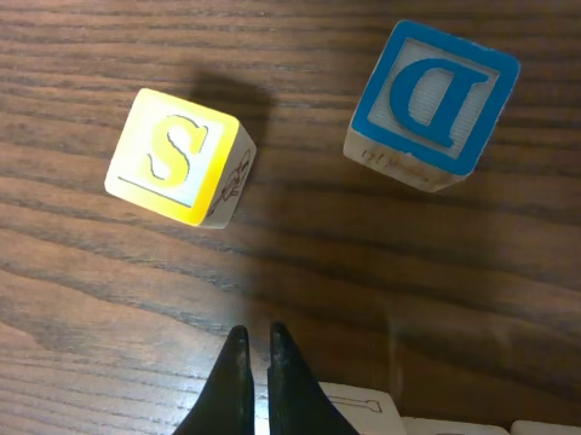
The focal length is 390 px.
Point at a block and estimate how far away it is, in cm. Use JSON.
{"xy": [441, 83], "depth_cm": 9.2}
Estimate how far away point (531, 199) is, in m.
0.11
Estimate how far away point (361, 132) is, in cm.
9.4
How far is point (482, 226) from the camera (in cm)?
11.6
